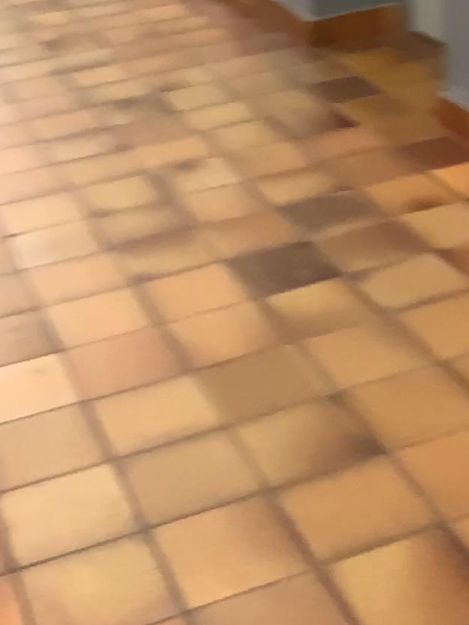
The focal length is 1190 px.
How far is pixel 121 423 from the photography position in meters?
2.56

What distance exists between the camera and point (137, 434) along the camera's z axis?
8.23ft

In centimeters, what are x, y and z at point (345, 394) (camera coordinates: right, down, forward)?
(24, 18, 255)

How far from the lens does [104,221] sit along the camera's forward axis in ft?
11.6

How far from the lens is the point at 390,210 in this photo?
3.37 m

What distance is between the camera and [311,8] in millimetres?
4870

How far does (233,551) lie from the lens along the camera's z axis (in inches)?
84.1

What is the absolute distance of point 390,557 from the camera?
2.07 meters

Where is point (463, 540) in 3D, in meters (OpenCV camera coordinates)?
(0.40, 0.40, 2.08)

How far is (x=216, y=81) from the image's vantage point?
15.1 ft

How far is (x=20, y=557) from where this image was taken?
219cm

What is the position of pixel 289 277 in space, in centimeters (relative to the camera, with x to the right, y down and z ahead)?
(14, -9, 307)
